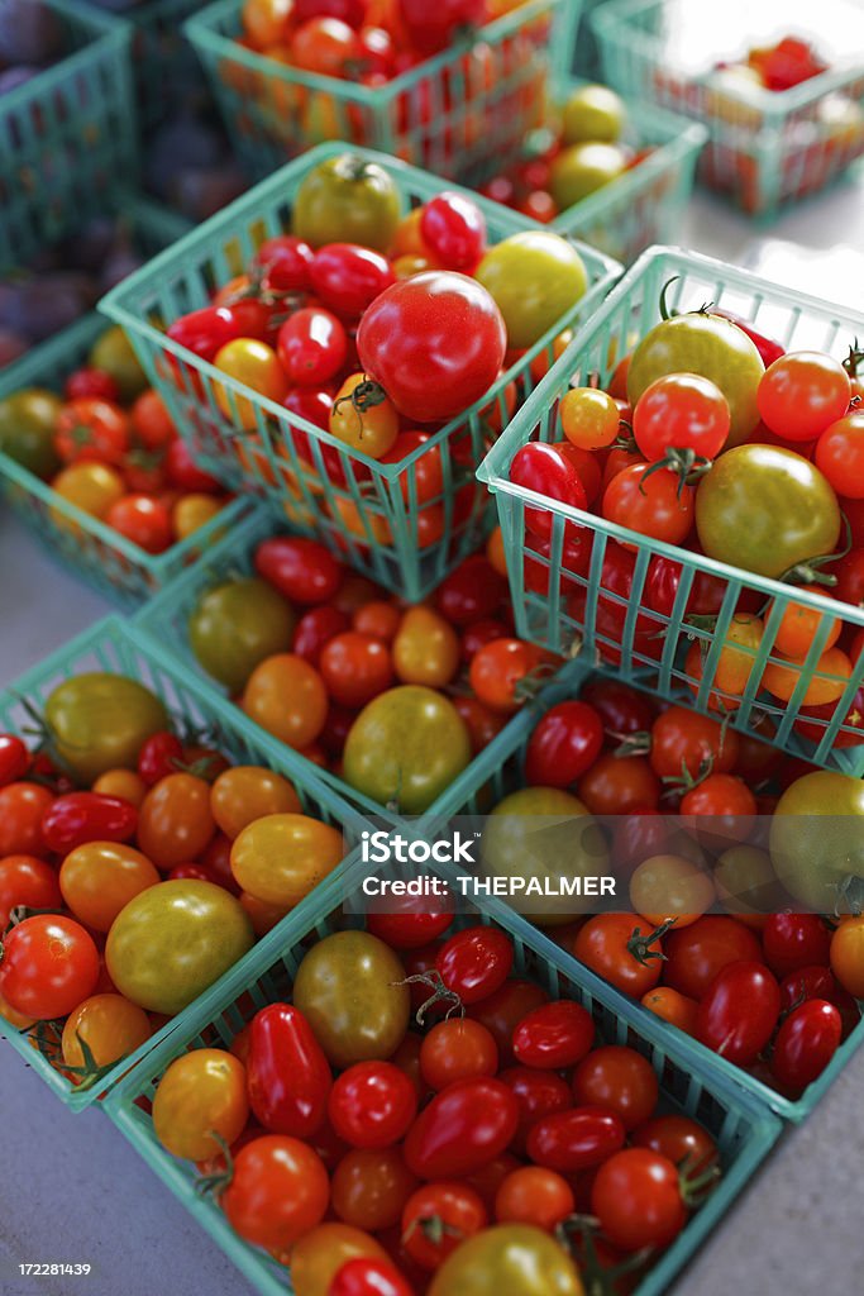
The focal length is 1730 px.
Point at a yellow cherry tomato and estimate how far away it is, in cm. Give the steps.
Pixel: (285, 857)
Opposite edges: (232, 872), (340, 841)
Size in the image = sqrt((340 - 232)**2 + (872 - 841)**2) = 112 px
True size ~ 3.3 cm
Depth = focal length * true size / size in the image = 1730 * 3.3 / 112 = 51.0 cm
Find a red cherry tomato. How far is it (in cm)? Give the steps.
Pixel: (286, 1072)
Opposite edges: (275, 1004), (297, 1137)
Size in the image = sqrt((297 - 275)**2 + (1137 - 1004)**2) = 135 px
True size ~ 3.6 cm
Depth = focal length * true size / size in the image = 1730 * 3.6 / 135 = 46.1 cm
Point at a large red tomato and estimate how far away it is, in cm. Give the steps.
Pixel: (433, 343)
Opposite edges: (404, 417), (463, 275)
Size in the image = sqrt((463 - 404)**2 + (417 - 275)**2) = 154 px
True size ~ 4.4 cm
Depth = focal length * true size / size in the image = 1730 * 4.4 / 154 = 49.4 cm
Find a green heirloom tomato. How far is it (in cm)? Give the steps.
Pixel: (175, 943)
Opposite edges: (114, 982), (238, 903)
Size in the image = sqrt((238 - 114)**2 + (982 - 903)**2) = 147 px
True size ~ 4.2 cm
Depth = focal length * true size / size in the image = 1730 * 4.2 / 147 = 49.4 cm
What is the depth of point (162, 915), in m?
0.49
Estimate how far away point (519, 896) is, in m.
0.51
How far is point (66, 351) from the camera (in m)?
0.71
